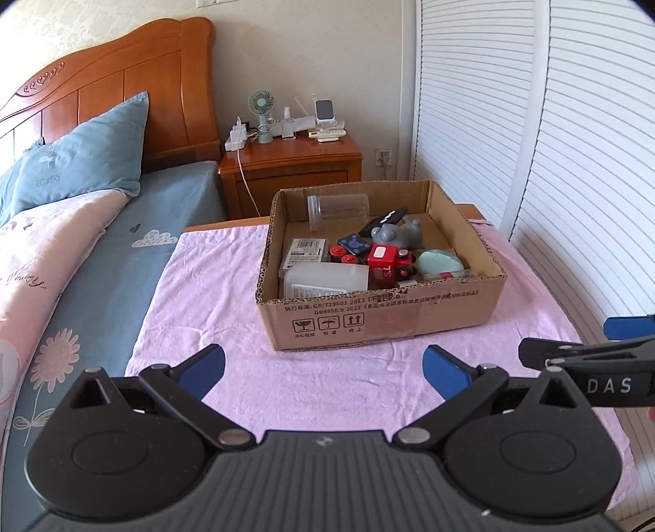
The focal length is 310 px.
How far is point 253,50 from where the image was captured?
0.971 metres

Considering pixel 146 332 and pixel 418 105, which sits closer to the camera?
pixel 146 332

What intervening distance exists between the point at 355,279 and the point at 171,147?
1.063 metres

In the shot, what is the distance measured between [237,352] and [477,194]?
0.864 m

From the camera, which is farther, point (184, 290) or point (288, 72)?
point (288, 72)

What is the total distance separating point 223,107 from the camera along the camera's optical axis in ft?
3.571

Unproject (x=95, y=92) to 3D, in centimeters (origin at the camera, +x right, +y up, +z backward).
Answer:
(-94.2, 75.2, -81.1)

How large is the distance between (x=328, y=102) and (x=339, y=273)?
915mm

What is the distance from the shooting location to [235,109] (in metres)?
1.109

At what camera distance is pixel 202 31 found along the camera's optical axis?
794mm

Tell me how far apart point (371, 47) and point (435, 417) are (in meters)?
1.393

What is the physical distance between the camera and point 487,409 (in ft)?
0.240

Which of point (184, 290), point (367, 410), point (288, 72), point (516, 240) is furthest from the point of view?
point (288, 72)

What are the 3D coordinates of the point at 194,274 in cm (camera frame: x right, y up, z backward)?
(-19.1, 0.1, -42.3)

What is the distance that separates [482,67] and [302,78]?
739 millimetres

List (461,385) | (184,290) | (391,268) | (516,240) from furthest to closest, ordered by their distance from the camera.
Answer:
(516,240) > (184,290) > (391,268) > (461,385)

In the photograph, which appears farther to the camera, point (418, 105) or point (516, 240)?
point (418, 105)

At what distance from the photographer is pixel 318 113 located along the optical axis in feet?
3.288

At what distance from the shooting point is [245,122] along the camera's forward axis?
43.18 inches

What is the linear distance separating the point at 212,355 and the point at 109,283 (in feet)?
1.943

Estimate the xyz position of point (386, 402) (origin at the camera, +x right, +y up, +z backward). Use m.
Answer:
(0.060, -0.121, -0.268)

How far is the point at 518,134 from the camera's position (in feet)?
1.914

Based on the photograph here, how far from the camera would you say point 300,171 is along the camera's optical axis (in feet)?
3.137
